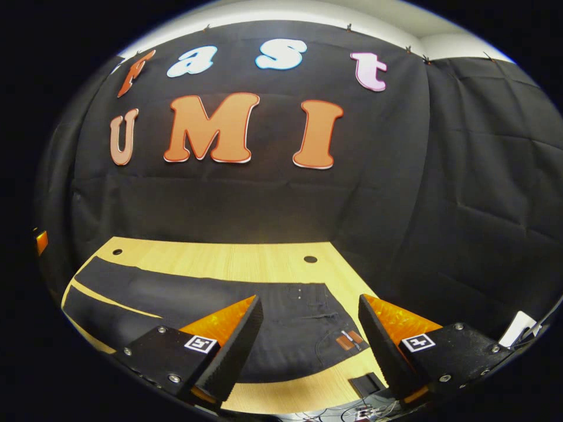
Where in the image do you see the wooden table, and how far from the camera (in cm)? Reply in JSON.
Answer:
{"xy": [224, 258], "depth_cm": 69.5}

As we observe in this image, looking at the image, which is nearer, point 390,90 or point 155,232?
point 390,90

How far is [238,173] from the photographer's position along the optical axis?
2.299ft

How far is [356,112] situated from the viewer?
0.63 metres

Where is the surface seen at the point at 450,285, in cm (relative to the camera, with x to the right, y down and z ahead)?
(77.8, 40.2, 54.7)

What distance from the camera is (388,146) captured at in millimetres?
696

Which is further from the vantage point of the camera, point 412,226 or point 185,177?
point 412,226

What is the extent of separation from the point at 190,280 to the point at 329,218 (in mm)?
640

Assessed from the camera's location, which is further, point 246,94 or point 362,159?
point 362,159

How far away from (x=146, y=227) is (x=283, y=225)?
2.207 ft

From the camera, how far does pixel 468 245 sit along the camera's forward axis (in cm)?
49.8

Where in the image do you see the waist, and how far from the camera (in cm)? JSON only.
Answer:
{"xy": [318, 311], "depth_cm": 40.4}

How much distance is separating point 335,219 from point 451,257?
24.11 inches

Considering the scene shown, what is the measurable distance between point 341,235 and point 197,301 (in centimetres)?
73.2

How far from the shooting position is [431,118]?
59.7cm

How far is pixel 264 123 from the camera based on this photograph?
62.7cm

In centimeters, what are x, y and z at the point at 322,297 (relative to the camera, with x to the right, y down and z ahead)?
(10.9, 27.4, 46.7)

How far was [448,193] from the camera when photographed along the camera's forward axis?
592 mm

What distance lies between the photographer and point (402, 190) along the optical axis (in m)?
0.75
